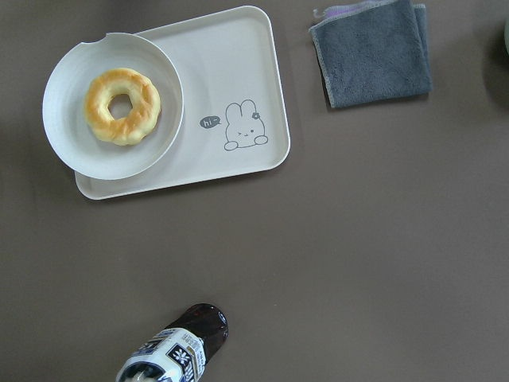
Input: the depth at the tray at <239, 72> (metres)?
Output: 0.494
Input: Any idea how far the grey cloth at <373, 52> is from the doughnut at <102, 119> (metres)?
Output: 0.359
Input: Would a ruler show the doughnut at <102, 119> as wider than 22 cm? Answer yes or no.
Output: No.
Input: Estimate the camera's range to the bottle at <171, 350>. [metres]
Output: 0.342
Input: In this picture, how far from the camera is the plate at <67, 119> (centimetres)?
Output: 51.8
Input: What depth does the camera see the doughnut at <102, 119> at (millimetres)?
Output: 487
